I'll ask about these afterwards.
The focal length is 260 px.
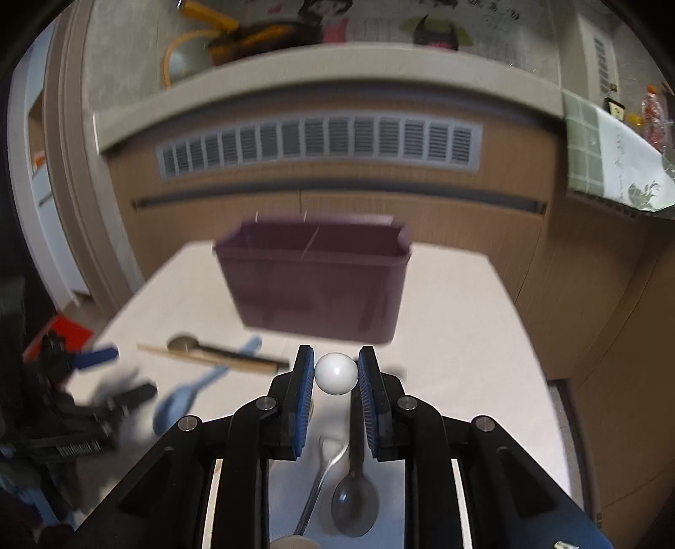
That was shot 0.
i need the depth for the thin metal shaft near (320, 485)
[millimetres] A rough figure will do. about 153 millimeters
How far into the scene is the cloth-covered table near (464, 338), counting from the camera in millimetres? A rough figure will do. about 264 millimeters
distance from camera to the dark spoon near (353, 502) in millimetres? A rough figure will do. about 139 millimeters
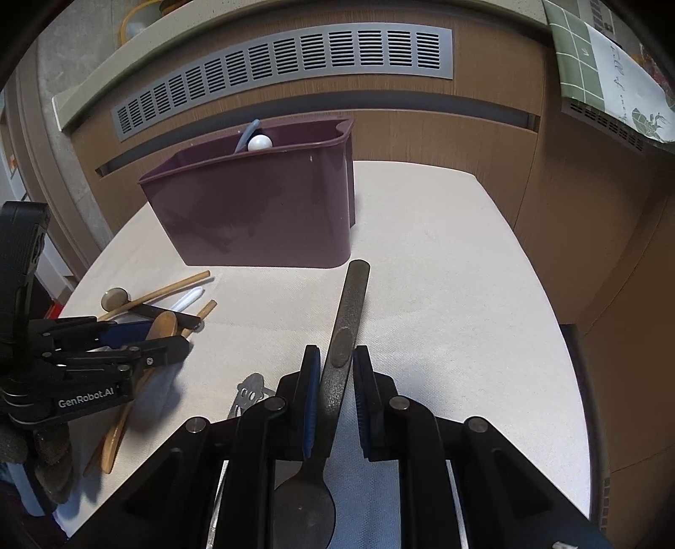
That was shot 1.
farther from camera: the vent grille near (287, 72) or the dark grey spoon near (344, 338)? the vent grille
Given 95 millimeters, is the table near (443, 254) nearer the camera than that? no
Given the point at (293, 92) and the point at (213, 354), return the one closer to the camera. the point at (213, 354)
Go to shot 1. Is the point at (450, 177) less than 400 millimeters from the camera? yes
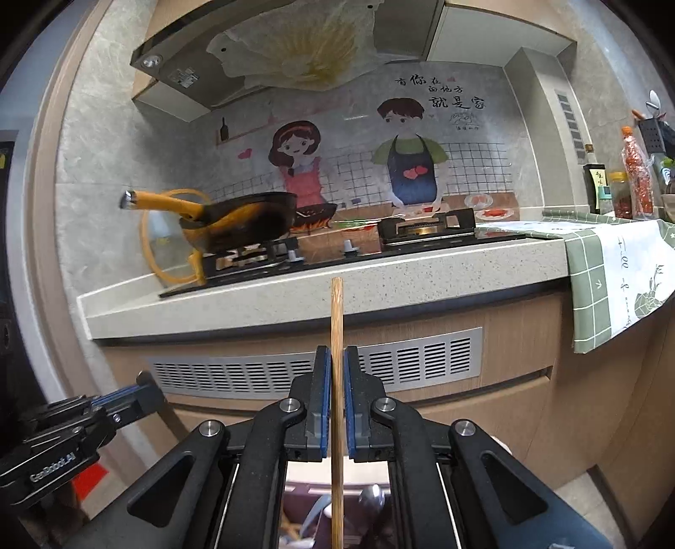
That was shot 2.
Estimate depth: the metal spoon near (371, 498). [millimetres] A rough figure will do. about 214 millimeters
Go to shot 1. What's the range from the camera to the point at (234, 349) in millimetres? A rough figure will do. about 168 millimeters
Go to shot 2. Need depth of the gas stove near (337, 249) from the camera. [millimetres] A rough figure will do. about 871 millimeters
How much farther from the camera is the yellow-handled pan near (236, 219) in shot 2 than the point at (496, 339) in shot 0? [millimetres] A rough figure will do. 240 millimeters
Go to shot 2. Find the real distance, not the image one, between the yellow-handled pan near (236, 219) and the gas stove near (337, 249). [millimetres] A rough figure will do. about 430 millimeters
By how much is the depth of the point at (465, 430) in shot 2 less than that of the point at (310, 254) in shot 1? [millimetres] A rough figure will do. 141 millimeters
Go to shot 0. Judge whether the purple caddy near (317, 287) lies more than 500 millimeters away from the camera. no
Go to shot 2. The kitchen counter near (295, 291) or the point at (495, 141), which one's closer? the kitchen counter near (295, 291)
